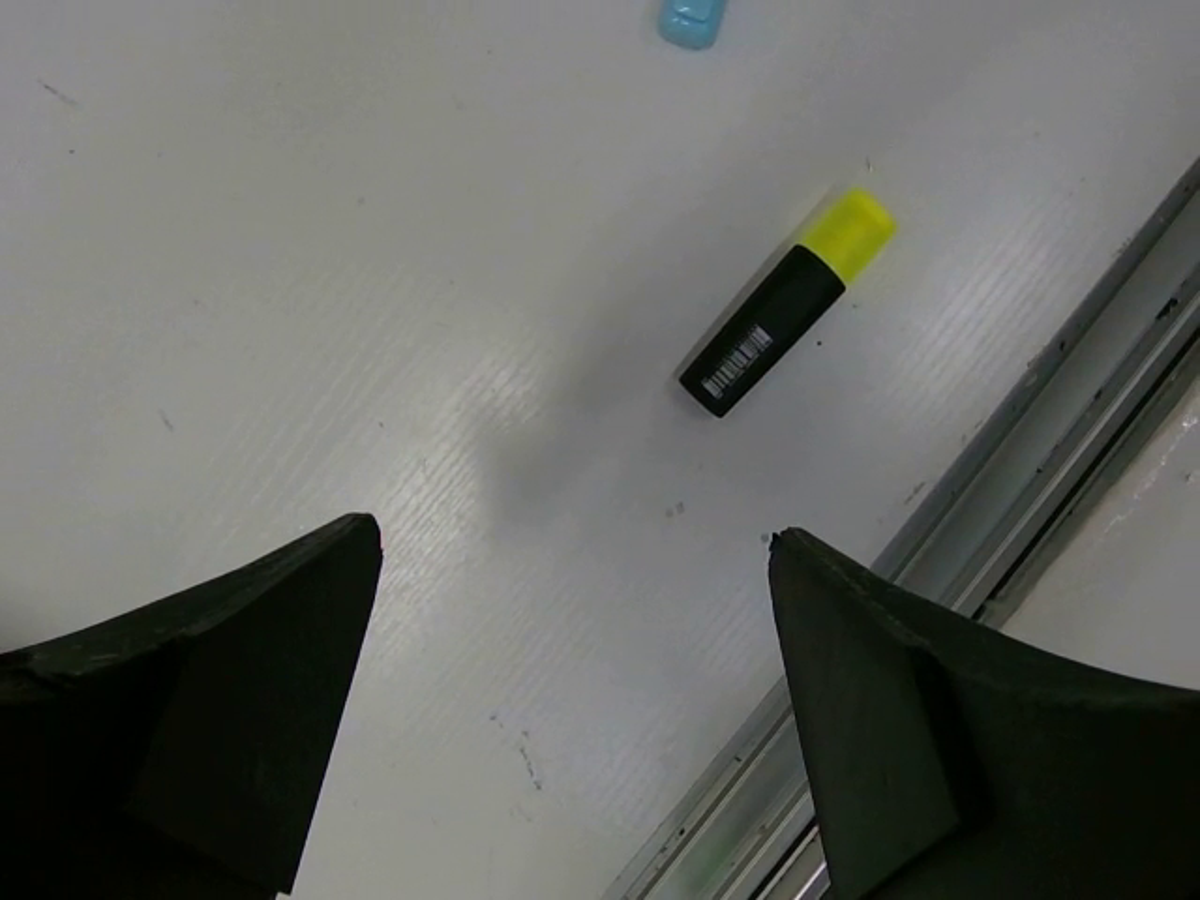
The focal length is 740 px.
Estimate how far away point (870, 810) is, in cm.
9.3
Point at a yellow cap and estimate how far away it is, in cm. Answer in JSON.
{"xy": [852, 233], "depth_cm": 29.1}
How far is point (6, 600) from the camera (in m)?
0.300
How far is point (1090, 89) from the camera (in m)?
0.306
